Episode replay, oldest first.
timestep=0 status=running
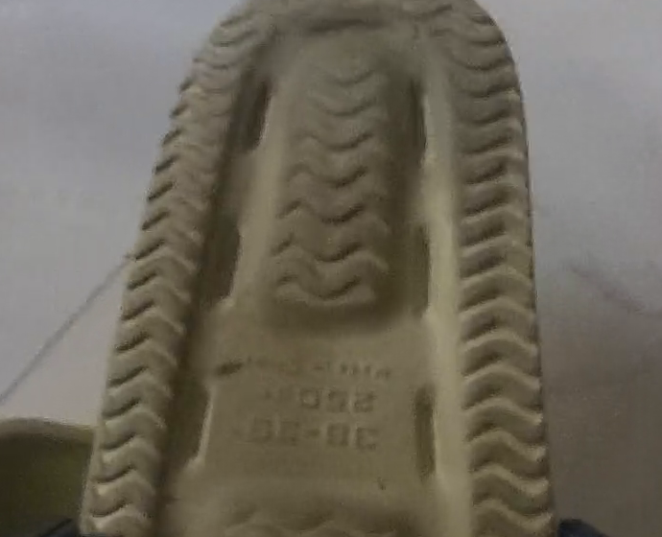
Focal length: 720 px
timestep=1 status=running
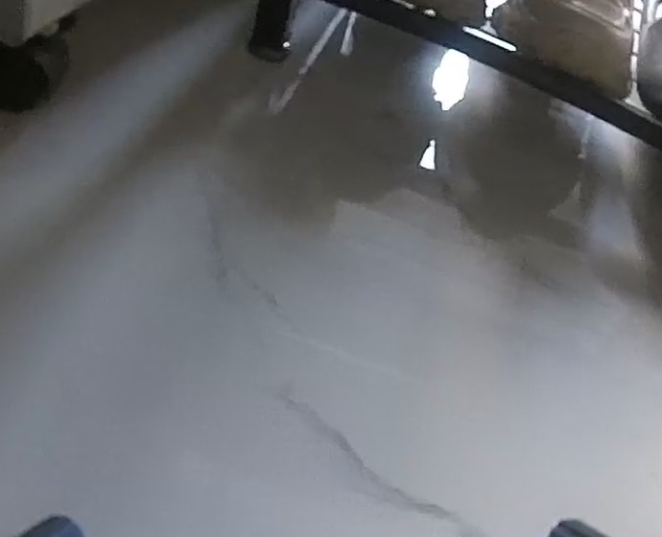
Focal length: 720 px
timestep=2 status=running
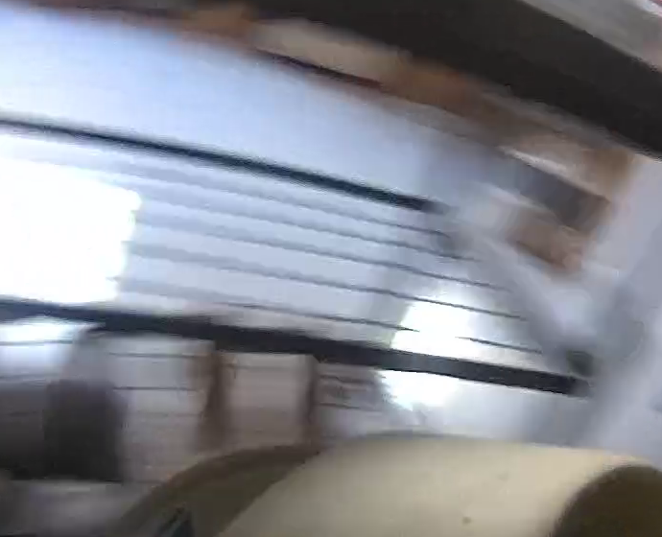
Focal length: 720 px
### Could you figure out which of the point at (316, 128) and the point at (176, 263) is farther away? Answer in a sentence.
It would be the point at (316, 128).

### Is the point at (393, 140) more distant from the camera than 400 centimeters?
no

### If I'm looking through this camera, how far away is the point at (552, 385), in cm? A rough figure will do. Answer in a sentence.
It's roughly 58 centimeters from the lens.

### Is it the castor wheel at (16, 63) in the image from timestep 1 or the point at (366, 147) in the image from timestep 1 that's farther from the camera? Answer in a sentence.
It's the point at (366, 147) in the image from timestep 1.

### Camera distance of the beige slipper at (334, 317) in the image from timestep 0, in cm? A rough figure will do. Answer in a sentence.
The depth is 15 centimeters.

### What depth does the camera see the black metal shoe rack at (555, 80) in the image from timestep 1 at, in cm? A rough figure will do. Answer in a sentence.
It's about 40 centimeters away.

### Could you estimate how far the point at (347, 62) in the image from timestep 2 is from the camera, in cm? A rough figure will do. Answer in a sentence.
The camera is 273 centimeters from the point at (347, 62) in the image from timestep 2.

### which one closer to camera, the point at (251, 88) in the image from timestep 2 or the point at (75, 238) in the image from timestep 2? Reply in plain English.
Should be the point at (75, 238) in the image from timestep 2.

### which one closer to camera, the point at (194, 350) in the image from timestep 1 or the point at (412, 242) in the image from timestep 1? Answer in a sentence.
Pretty sure it's the point at (194, 350) in the image from timestep 1.

